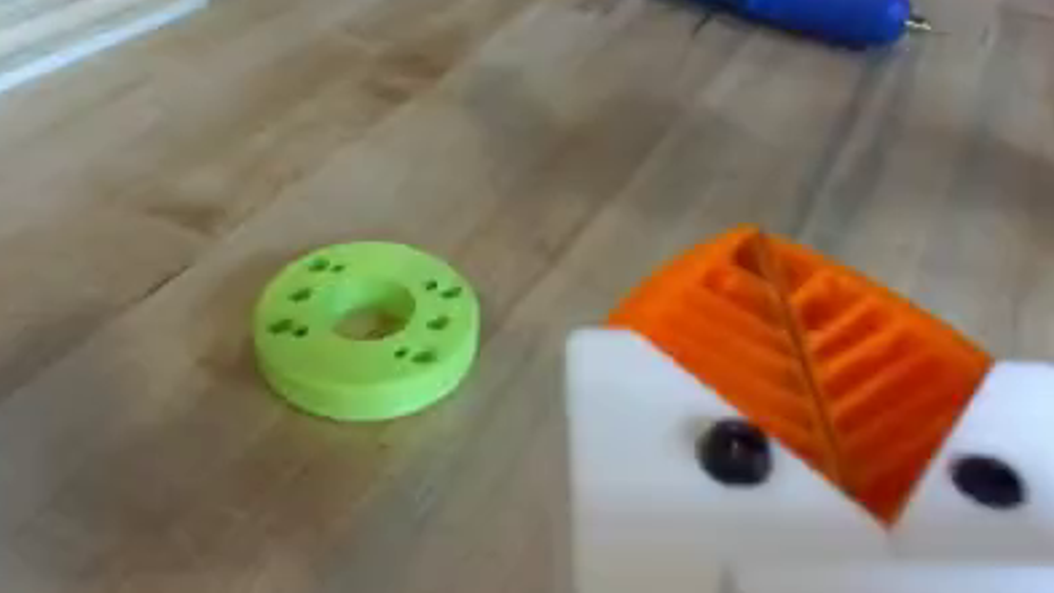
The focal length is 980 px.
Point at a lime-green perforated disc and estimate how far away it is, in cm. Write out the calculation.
Position in the image: (366, 309)
Edge pixels: (256, 331), (478, 331)
Size in the image = 478 - 256 = 222 px
Real size ~ 8.7 cm
Depth = focal length * real size / size in the image = 980 * 8.7 / 222 = 38.4 cm
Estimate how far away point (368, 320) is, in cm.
41.1
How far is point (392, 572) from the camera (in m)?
0.321
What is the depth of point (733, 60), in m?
0.639
